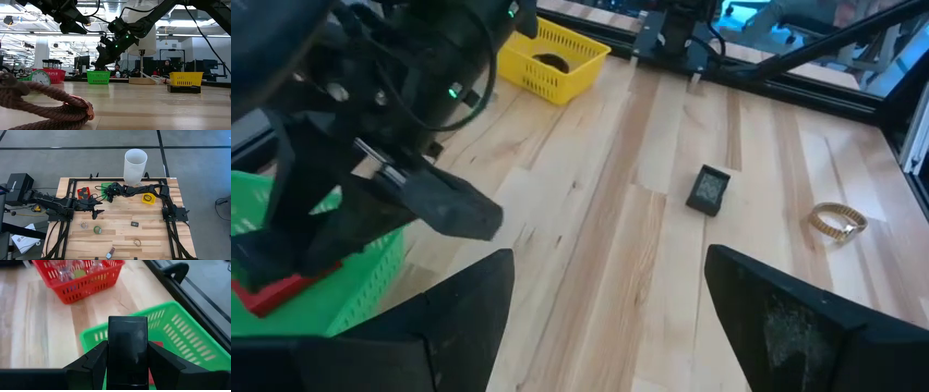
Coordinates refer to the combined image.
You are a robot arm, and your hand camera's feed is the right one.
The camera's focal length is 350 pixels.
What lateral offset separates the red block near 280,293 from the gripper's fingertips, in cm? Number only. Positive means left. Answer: 23.6
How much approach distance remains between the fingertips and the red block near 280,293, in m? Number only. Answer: 0.123
